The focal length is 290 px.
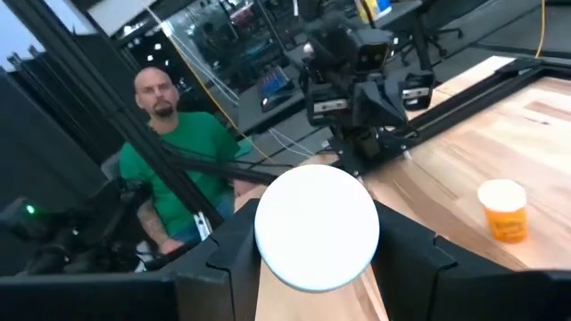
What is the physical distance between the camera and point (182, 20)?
3093 mm

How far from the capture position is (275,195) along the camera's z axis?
0.09 meters

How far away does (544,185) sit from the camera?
38.5 cm

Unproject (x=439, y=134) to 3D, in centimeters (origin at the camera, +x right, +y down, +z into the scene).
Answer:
(30.2, -5.5, 58.5)

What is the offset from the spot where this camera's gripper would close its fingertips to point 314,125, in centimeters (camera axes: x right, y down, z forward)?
(2.4, -7.1, 31.1)

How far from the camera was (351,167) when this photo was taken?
60.0 cm

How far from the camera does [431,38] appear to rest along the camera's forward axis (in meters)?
3.15

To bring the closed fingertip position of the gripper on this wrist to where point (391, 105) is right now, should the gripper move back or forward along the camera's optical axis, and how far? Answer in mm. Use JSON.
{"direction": "forward", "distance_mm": 250}

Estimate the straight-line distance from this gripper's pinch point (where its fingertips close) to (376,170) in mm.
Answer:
507

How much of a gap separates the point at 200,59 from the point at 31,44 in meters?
1.48

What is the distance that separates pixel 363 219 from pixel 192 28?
3568mm

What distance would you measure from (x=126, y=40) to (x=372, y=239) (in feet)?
12.14

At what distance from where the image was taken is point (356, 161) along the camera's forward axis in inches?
23.73

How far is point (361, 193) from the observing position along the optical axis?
3.32 inches

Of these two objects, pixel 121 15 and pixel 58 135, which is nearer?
pixel 58 135

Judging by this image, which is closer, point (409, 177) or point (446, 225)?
point (446, 225)

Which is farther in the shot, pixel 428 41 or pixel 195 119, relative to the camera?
pixel 428 41

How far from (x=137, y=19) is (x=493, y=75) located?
11.113ft

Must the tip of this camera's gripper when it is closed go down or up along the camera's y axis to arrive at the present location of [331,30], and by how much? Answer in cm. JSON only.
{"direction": "up", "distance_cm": 20.5}

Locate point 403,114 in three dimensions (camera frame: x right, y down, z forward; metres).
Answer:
(0.137, -0.057, 0.350)

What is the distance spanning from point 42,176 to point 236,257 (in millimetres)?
2361

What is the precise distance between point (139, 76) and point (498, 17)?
3416 millimetres

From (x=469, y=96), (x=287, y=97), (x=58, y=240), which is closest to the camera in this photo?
(x=58, y=240)

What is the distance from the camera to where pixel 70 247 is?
53.1 centimetres

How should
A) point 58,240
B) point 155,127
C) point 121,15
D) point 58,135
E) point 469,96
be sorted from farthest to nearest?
point 121,15 > point 58,135 > point 155,127 > point 469,96 > point 58,240

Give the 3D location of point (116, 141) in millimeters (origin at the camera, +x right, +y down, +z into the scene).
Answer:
(-1434, -164, 2362)

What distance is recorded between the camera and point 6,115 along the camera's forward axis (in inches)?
70.37
